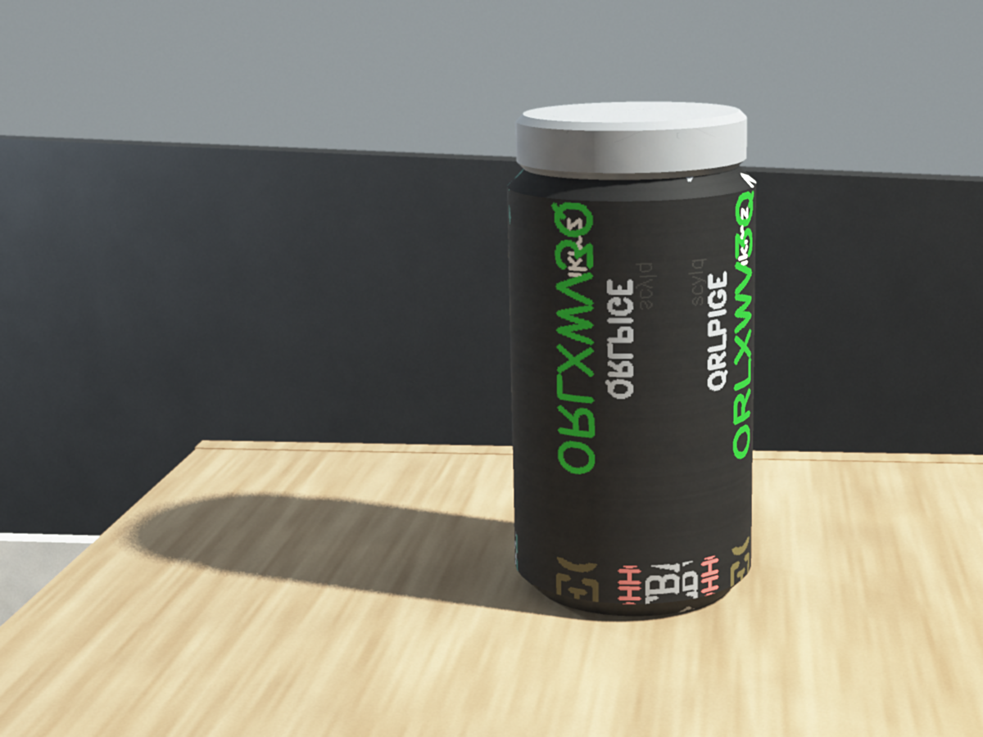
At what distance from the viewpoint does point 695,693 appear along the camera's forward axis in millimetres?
432

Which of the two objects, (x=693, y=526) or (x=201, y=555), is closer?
(x=693, y=526)

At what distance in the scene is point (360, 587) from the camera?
0.509 metres

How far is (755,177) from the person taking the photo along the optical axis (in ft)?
3.109

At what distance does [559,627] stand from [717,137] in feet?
0.459

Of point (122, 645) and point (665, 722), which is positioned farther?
point (122, 645)

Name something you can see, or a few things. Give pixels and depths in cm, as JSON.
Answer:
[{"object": "jar", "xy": [632, 354], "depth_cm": 45.9}]

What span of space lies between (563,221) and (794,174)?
50.5 centimetres

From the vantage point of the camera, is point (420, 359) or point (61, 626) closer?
point (61, 626)

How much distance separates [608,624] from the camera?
0.477 metres

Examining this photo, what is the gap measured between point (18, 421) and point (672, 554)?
89.1cm

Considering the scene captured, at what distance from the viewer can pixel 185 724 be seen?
0.421 metres

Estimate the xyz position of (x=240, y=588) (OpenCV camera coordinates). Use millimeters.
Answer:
(-74, 65, 511)

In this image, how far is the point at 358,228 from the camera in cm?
108.5

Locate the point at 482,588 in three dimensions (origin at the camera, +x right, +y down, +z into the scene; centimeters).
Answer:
(-0.3, 6.4, 50.6)

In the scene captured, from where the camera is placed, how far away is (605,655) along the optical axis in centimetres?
45.6

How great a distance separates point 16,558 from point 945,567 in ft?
1.149

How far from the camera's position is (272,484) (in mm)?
611
